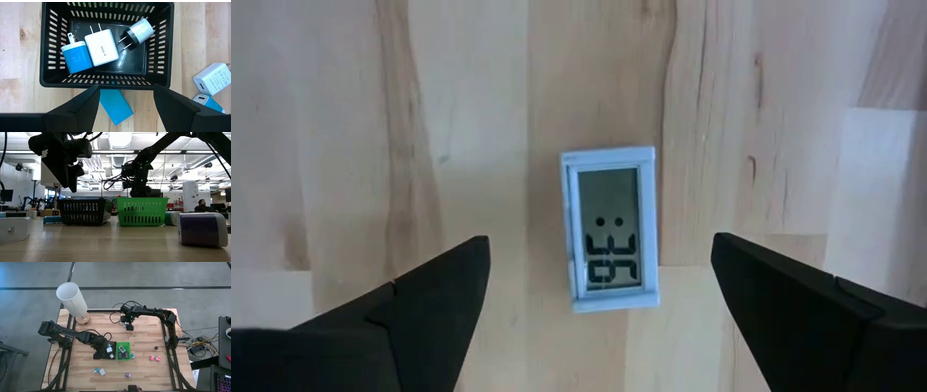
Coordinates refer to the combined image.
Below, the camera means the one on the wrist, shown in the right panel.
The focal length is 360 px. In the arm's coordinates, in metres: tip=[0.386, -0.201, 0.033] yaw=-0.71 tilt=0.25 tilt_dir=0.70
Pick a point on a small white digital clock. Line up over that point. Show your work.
Small white digital clock: at (609, 231)
Spot straight below the gripper: (602, 235)
Offset right in the picture ≈ 0.003 m
Offset up in the picture ≈ 0.001 m
Picture right, in the arm's axes = (cos(yaw), sin(yaw)) = (cos(-0.71), sin(-0.71)) = (0.758, -0.652)
Picture up, in the arm's axes = (-sin(yaw), cos(yaw)) = (0.652, 0.758)
Move = offset right × picture right + offset up × picture up = 0.003 × (0.758, -0.652) + 0.001 × (0.652, 0.758) = (0.003, -0.001) m
Goal = tip + move = (0.386, -0.201) + (0.003, -0.001) = (0.389, -0.202) m
Length of the move = √(0.003² + (-0.001)²) = 0.003 m
Lined up to begin with (within 0.02 m)? 0.003 < 0.02, so yes
